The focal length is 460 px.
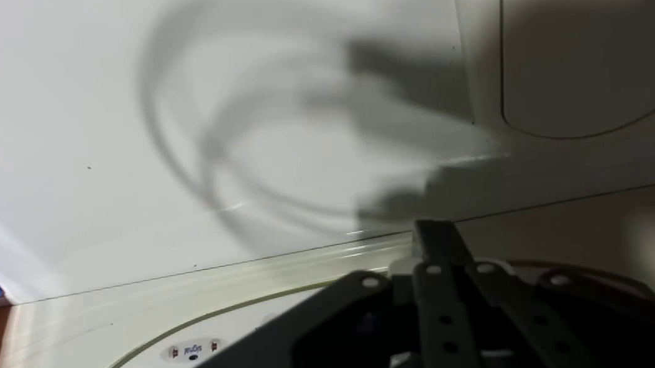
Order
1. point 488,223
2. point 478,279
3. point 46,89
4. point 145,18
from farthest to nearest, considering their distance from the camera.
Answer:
point 488,223
point 46,89
point 145,18
point 478,279

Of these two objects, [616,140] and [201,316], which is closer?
[616,140]

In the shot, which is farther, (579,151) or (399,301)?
(579,151)

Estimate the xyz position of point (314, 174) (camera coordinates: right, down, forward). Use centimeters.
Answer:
(-0.7, -0.5, 27.2)

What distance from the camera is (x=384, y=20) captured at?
0.21 metres

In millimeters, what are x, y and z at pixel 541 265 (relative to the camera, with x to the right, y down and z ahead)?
(134, 51, 278)

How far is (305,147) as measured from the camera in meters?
0.26

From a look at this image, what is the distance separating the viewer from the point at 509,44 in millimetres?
211

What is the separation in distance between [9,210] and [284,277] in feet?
0.57

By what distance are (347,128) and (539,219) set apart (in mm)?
143

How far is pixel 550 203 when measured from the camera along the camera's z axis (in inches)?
11.35

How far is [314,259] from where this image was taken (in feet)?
1.03

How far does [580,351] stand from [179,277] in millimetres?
293

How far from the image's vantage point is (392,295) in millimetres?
118

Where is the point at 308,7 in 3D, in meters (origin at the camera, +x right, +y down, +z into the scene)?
(-0.008, -0.079, 0.206)

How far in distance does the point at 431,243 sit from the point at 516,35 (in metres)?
0.12

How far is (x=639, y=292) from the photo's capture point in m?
0.26

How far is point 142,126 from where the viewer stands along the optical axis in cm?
25.0

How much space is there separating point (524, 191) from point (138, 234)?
0.820 feet

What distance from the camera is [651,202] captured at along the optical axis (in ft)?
0.91

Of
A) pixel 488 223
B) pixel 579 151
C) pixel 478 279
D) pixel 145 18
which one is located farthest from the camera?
pixel 488 223

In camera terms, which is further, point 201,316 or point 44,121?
point 201,316

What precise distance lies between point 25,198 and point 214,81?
14.8 centimetres
